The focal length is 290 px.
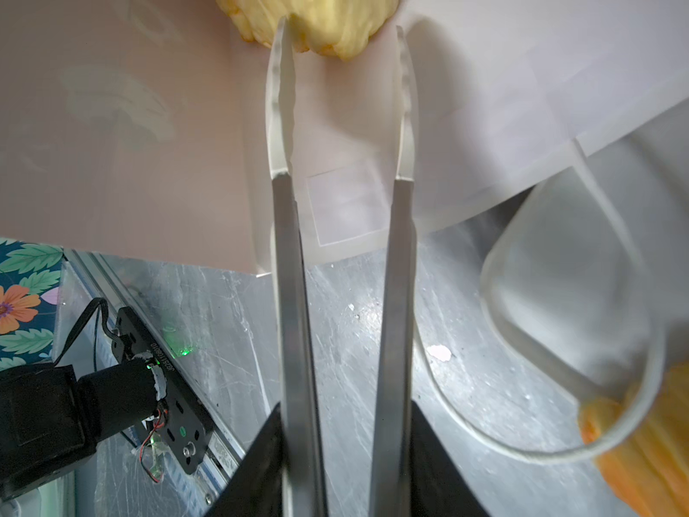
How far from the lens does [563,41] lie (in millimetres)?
112

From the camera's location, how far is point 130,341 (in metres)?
0.36

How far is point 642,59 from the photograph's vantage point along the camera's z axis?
10.6 cm

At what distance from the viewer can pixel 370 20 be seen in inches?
5.21

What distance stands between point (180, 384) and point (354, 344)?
227 millimetres

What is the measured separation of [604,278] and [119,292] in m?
0.49

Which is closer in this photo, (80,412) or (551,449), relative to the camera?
(551,449)

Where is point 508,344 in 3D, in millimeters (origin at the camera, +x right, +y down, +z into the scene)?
(81, 39, 144)

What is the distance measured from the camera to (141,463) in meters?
0.37

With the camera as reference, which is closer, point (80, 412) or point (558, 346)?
point (558, 346)

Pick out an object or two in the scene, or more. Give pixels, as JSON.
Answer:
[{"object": "fake bread", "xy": [315, 16]}, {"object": "paper bag", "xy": [91, 134]}]

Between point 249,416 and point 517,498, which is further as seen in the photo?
point 249,416

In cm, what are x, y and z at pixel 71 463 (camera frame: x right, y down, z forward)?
(-22.2, 15.5, 24.0)

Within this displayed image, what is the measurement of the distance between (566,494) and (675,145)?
159 mm

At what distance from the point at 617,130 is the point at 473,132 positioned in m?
0.05

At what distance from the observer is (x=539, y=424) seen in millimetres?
152

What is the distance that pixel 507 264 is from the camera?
148 mm

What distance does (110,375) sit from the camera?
0.30 metres
